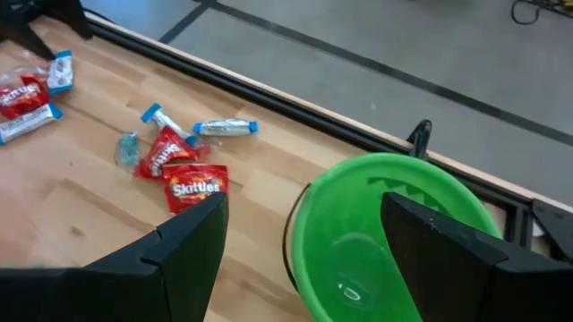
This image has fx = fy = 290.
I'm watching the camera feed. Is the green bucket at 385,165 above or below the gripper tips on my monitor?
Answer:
In the image, the green bucket at 385,165 is above the gripper tips.
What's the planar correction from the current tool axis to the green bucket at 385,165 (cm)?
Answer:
Move the gripper 8.1 cm to the right and 4.4 cm down.
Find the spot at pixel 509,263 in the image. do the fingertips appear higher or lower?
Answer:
The fingertips are higher in the image.
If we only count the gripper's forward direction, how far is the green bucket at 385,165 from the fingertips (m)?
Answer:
Around 0.153 m to go.
